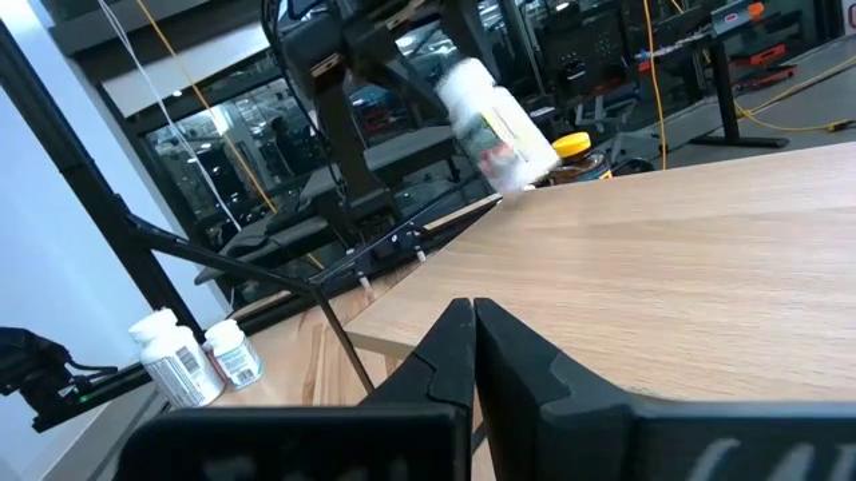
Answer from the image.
**Question:** Should the TCP slide left or right to align with the large white bottle located at (503,142)?
**Answer:** right

**Question:** Robot self-check: advance 20 inches in gripper direction; still short of the large white bottle located at (503,142)? Yes or no?
**Answer:** no

**Question:** As the gripper's camera sees it, which way, up or down, to aim at the large white bottle located at (503,142)?
**Answer:** up

